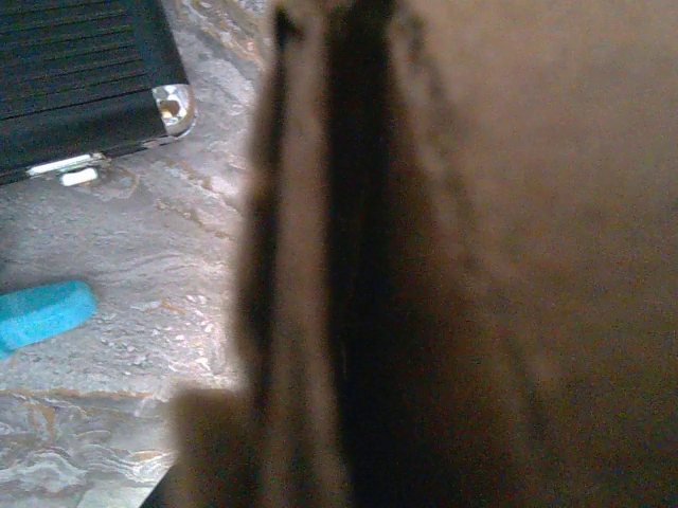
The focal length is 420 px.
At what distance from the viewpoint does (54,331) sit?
18.6 cm

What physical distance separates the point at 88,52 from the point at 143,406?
0.576 ft

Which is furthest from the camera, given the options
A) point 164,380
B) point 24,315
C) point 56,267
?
point 164,380

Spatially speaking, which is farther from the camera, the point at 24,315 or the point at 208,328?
the point at 208,328

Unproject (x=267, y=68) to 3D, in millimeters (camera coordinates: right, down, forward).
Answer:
(-42, -102, 226)

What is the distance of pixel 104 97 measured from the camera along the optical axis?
0.14m

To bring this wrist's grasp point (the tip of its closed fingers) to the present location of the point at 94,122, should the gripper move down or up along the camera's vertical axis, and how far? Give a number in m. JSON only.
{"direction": "up", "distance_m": 0.082}

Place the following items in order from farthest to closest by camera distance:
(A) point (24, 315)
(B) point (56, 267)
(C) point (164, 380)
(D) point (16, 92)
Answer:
1. (C) point (164, 380)
2. (B) point (56, 267)
3. (A) point (24, 315)
4. (D) point (16, 92)

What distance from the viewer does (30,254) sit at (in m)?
0.20

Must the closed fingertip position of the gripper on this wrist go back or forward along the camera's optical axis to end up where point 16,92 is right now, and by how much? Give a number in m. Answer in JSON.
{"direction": "forward", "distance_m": 0.042}

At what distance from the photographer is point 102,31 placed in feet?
0.46

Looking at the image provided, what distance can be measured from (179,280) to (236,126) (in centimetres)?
8.9

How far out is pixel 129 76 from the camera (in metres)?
0.15

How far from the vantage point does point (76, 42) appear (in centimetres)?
13.9

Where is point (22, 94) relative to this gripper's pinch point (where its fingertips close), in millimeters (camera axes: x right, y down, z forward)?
(-108, -88, 43)

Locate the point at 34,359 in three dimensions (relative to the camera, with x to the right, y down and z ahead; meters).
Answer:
(-0.153, 0.052, 0.203)

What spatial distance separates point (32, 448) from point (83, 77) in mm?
185

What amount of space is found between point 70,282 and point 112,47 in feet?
0.35

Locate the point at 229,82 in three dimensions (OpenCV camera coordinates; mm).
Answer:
(-61, -92, 220)

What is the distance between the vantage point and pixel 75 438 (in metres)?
0.21

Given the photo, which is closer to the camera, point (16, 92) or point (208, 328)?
point (16, 92)

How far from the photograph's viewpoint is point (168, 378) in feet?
0.75

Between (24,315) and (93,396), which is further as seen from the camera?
(93,396)

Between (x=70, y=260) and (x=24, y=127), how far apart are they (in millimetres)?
84

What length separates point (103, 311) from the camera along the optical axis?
0.21 metres

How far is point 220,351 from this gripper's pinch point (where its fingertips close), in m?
0.16
